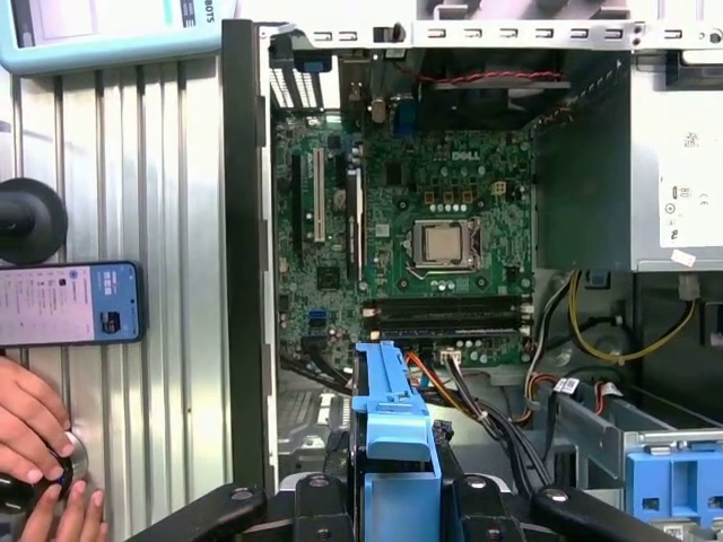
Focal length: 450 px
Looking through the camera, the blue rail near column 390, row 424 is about 5.0 inches away.
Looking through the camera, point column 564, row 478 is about 17.3 inches away.
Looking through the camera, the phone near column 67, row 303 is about 16.6 inches away.
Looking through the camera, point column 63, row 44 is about 15.6 inches away.
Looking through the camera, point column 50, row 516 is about 15.6 inches away.
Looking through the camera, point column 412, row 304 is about 16.6 inches away.
